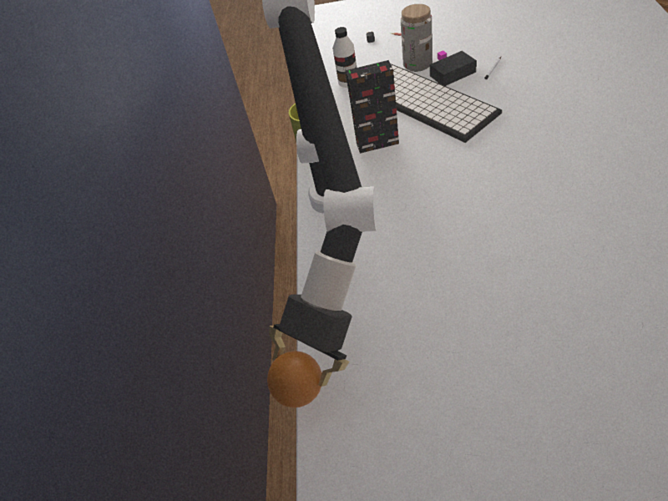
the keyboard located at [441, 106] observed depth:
1.25 m
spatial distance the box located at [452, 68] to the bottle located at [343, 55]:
0.27 m
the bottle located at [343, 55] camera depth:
1.32 m
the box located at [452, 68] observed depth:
1.31 m
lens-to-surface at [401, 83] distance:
1.33 m
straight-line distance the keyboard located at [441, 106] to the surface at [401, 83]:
0.14 m
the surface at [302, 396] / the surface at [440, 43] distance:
1.09 m
